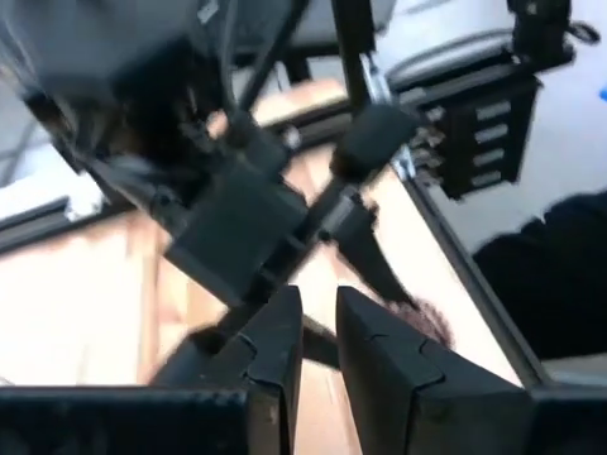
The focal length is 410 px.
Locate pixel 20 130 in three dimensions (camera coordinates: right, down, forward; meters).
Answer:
(-2.041, -0.700, 2.833)

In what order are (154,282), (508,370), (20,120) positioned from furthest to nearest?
(20,120) > (154,282) > (508,370)

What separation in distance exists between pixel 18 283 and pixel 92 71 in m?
0.53

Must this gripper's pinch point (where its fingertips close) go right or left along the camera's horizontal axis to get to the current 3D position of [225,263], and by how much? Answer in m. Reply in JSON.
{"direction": "left", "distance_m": 0.038}

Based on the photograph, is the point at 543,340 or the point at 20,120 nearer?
the point at 543,340

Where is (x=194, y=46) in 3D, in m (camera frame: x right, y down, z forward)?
(-0.043, -0.071, 0.158)

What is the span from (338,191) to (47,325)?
462 mm

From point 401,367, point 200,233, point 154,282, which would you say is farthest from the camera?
point 154,282

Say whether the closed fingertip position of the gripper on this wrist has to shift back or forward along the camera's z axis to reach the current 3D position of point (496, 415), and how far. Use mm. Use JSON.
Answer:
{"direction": "back", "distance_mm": 69}

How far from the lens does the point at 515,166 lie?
0.64 meters

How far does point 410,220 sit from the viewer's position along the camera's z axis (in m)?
0.45

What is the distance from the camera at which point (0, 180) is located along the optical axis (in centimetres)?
244.1

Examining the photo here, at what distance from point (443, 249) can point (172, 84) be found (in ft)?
1.08

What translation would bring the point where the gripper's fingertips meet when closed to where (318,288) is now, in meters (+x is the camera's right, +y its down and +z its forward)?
(0.010, 0.043, 0.311)

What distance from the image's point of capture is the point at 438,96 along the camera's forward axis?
0.55 metres

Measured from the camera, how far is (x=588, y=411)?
0.121 ft

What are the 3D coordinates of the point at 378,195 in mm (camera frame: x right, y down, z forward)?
(87, -38, 486)

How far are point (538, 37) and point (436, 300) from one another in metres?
0.37

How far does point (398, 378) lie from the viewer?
6.5cm

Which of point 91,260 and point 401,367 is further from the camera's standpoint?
point 91,260

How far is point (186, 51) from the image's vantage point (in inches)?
6.15

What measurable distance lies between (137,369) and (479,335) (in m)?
0.34

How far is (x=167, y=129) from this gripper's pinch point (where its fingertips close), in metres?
0.11

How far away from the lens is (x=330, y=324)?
15.43 inches

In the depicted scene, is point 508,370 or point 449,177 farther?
point 449,177

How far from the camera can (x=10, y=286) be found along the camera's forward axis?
551 mm

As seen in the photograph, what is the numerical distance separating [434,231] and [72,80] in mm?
364
